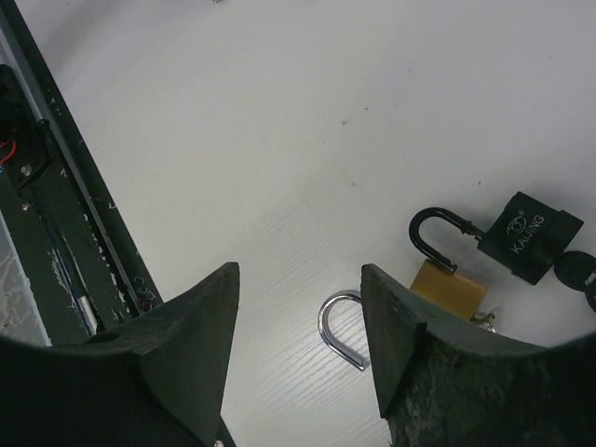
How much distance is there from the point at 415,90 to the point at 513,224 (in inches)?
5.80

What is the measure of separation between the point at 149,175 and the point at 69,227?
0.135 meters

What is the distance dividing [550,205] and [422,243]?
0.337 ft

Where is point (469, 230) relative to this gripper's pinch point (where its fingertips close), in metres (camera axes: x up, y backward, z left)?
(0.016, -0.139, -0.134)

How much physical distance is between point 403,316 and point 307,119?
30.2cm

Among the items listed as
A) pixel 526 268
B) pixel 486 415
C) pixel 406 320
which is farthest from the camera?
pixel 526 268

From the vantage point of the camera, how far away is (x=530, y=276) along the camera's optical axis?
0.852ft

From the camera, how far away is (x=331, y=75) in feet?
1.182

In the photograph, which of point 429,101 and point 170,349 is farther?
point 429,101

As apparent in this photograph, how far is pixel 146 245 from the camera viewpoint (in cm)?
41.3

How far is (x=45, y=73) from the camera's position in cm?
51.9

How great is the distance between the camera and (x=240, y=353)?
0.356 metres

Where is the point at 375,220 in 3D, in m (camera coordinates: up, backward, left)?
(0.007, -0.328, -0.067)

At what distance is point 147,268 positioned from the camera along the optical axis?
410 mm

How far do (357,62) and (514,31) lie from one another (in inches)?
5.34

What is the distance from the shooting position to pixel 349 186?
340mm

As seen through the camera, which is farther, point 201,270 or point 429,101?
point 201,270

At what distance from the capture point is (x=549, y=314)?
0.273 m

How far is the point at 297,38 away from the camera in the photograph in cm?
37.9

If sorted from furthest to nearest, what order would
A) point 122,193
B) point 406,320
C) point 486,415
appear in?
point 122,193
point 406,320
point 486,415

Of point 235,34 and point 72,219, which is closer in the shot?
point 235,34

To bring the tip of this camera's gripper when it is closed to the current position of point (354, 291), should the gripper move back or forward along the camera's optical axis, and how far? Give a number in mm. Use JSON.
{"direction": "forward", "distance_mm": 177}

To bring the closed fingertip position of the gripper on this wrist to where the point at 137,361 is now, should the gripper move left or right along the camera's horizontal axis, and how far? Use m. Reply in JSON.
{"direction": "left", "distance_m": 0.026}

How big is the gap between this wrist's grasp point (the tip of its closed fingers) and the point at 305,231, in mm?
200

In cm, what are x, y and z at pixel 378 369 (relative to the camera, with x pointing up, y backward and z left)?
(-4.6, -11.8, -2.5)

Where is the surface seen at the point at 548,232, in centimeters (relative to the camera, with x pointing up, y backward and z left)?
(-0.3, -25.7, -17.6)

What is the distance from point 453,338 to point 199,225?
34.7cm
